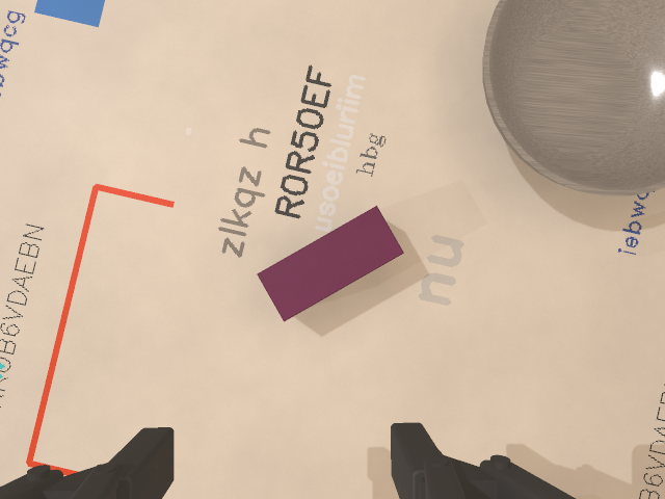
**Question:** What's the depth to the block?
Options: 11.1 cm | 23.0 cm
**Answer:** 23.0 cm

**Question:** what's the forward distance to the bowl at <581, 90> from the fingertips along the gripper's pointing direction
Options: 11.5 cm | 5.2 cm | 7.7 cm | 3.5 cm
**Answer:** 11.5 cm

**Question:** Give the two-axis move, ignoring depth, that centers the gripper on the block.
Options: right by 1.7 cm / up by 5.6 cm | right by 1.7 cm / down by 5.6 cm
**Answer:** right by 1.7 cm / up by 5.6 cm

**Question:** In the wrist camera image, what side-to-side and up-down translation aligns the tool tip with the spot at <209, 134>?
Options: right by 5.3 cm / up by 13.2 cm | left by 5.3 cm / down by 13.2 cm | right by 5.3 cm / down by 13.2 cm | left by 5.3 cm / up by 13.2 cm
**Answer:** left by 5.3 cm / up by 13.2 cm

